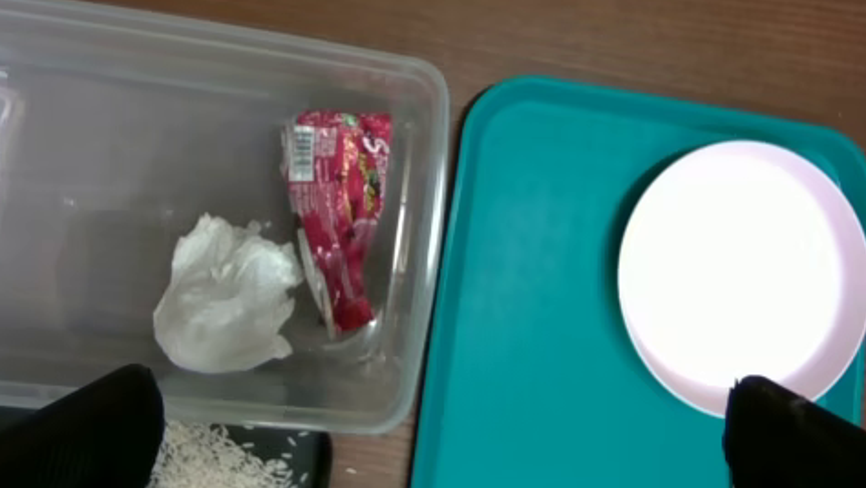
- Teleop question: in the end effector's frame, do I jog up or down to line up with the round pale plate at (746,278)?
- Move down.
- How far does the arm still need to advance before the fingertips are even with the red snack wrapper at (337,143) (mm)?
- 271 mm from the fingertips.
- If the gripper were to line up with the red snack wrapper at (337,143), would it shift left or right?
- Left, judging by the image.
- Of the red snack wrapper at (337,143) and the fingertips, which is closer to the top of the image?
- The red snack wrapper at (337,143) is nearer the top of the image than the fingertips.
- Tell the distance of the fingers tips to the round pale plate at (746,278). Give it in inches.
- 15.4 in.
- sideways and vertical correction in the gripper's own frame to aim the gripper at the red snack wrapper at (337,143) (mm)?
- It's 67 mm left and 64 mm down.
